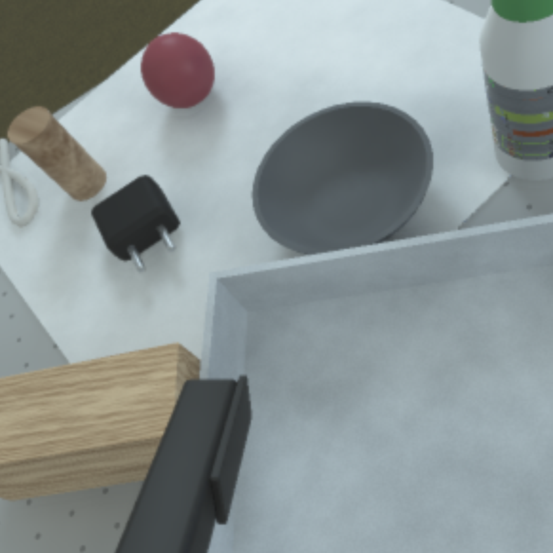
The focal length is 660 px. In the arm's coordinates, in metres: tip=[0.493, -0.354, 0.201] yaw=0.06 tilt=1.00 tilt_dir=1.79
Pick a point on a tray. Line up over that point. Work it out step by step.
Tray: pixel (506, 548)
Going straight down, the gripper lands at: (500, 504)
Gap right in the image ≈ 0.000 m
Gap up in the image ≈ -0.016 m
Image right, in the arm's axes = (cos(yaw), sin(yaw)) = (cos(0.06), sin(0.06)) = (0.998, 0.060)
Image up, in the arm's axes = (-sin(yaw), cos(yaw)) = (-0.060, 0.998)
Move = gap right * image right + gap up * image up = 0.000 * (0.998, 0.060) + (-0.016) * (-0.060, 0.998) = (0.001, -0.016) m
New position = tip + move = (0.493, -0.354) + (0.001, -0.016) = (0.494, -0.370) m
Length of the move = sqrt(0.001^2 + (-0.016)^2) = 0.016 m
Lined up before the move (within 0.02 m)? 0.016 < 0.02, so yes
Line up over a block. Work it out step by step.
Block: pixel (59, 424)
Going straight down, the gripper lands at: (500, 504)
Gap right in the image ≈ -0.168 m
Gap up in the image ≈ 0.033 m
Image right, in the arm's axes = (cos(yaw), sin(yaw)) = (cos(0.06), sin(0.06)) = (0.998, 0.060)
Image up, in the arm's axes = (-sin(yaw), cos(yaw)) = (-0.060, 0.998)
Move = gap right * image right + gap up * image up = -0.168 * (0.998, 0.060) + 0.033 * (-0.060, 0.998) = (-0.170, 0.023) m
New position = tip + move = (0.493, -0.354) + (-0.170, 0.023) = (0.323, -0.331) m
Length of the move = sqrt((-0.170)^2 + 0.023^2) = 0.172 m
Lined up before the move (within 0.02 m)? 0.172 >= 0.02, so no
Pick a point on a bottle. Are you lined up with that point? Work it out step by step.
Bottle: pixel (534, 59)
Going straight down, the gripper lands at: (500, 504)
Gap right in the image ≈ 0.035 m
Gap up in the image ≈ 0.152 m
Image right, in the arm's axes = (cos(yaw), sin(yaw)) = (cos(0.06), sin(0.06)) = (0.998, 0.060)
Image up, in the arm's axes = (-sin(yaw), cos(yaw)) = (-0.060, 0.998)
Move = gap right * image right + gap up * image up = 0.035 * (0.998, 0.060) + 0.152 * (-0.060, 0.998) = (0.026, 0.154) m
New position = tip + move = (0.493, -0.354) + (0.026, 0.154) = (0.519, -0.200) m
Length of the move = sqrt(0.026^2 + 0.154^2) = 0.156 m
Lined up (within 0.02 m)? 0.156 >= 0.02, so no
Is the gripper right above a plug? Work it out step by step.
Plug: pixel (135, 219)
Going straight down, the gripper lands at: (500, 504)
Gap right in the image ≈ -0.171 m
Gap up in the image ≈ 0.154 m
Image right, in the arm's axes = (cos(yaw), sin(yaw)) = (cos(0.06), sin(0.06)) = (0.998, 0.060)
Image up, in the arm's axes = (-sin(yaw), cos(yaw)) = (-0.060, 0.998)
Move = gap right * image right + gap up * image up = -0.171 * (0.998, 0.060) + 0.154 * (-0.060, 0.998) = (-0.180, 0.143) m
New position = tip + move = (0.493, -0.354) + (-0.180, 0.143) = (0.313, -0.211) m
Length of the move = sqrt((-0.180)^2 + 0.143^2) = 0.230 m
Lined up (within 0.02 m)? 0.230 >= 0.02, so no
